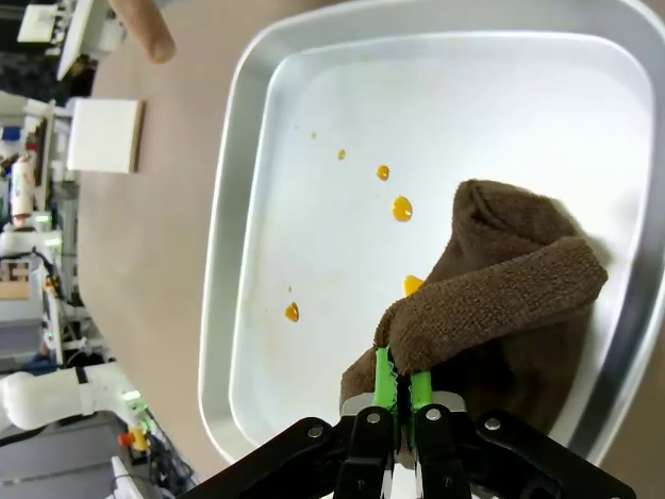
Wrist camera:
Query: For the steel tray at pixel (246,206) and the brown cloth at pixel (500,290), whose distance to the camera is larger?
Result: The steel tray.
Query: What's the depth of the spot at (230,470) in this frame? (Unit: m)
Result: 0.079 m.
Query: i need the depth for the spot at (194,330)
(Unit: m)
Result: 0.378 m.
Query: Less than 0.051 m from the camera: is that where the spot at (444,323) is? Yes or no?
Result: No.
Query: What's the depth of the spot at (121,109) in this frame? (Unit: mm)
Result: 473 mm.
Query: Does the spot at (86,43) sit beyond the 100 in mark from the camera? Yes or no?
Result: No.
